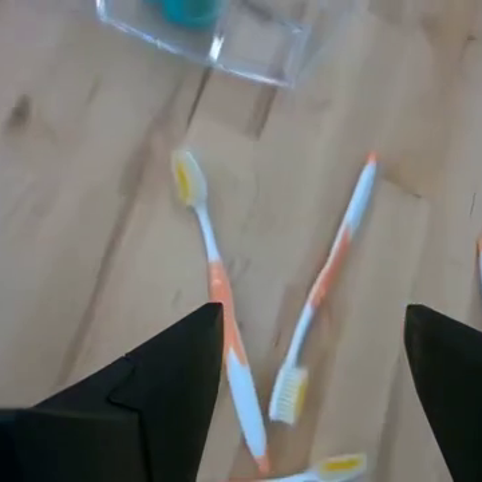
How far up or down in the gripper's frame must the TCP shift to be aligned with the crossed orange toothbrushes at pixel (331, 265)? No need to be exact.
down 5 cm
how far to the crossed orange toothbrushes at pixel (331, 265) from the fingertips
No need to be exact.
17 cm
